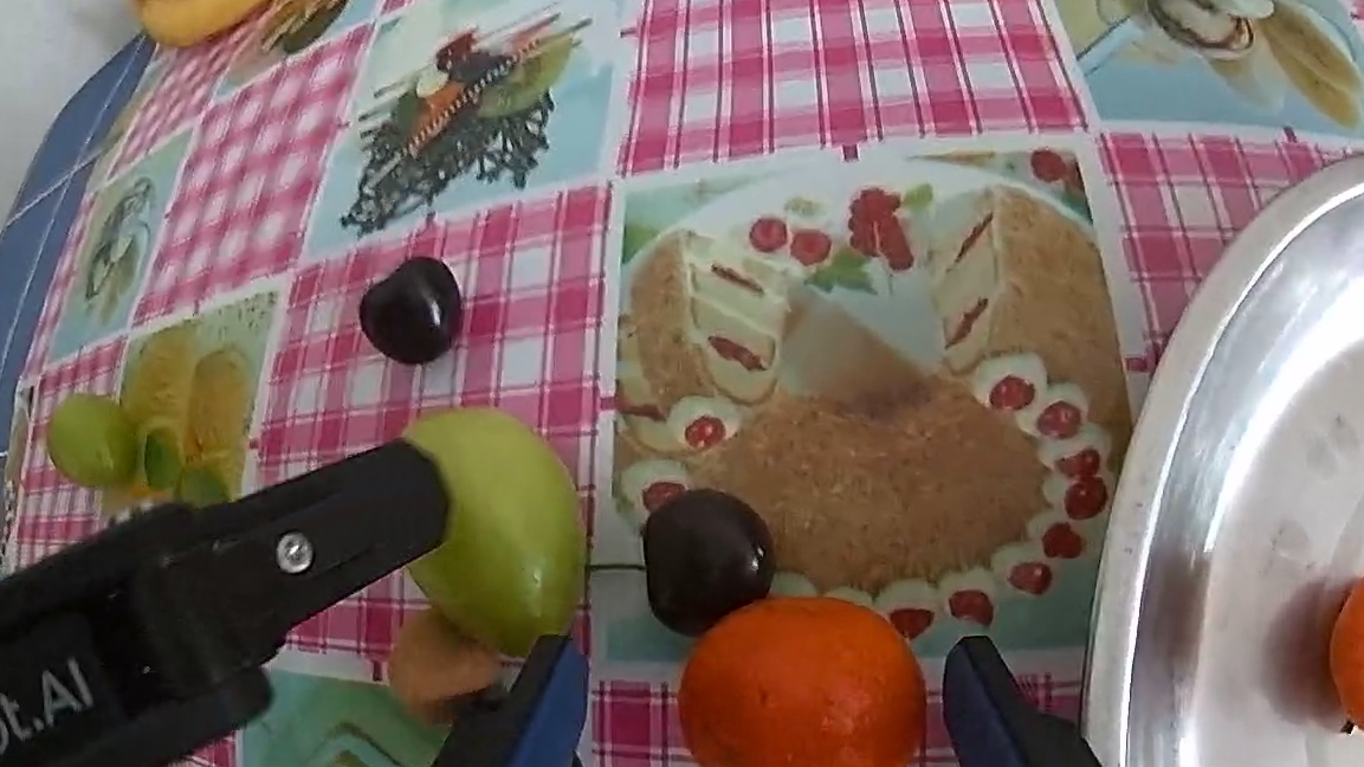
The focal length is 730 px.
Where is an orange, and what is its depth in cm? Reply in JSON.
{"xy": [801, 702], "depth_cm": 10.2}
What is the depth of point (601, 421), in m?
0.163
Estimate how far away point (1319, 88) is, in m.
0.143
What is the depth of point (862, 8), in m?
0.178
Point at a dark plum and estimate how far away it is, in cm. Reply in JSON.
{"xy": [706, 560], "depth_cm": 13.0}
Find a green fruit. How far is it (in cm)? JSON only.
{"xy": [515, 534], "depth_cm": 12.8}
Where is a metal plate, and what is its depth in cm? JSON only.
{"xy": [1295, 315], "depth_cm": 11.8}
